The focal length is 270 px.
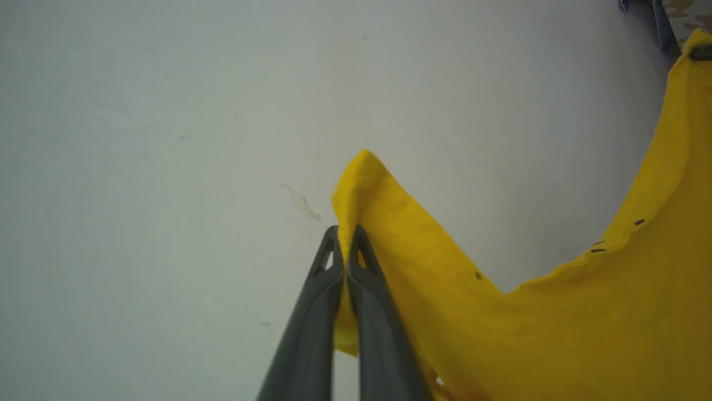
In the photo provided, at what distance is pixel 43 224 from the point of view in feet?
0.979
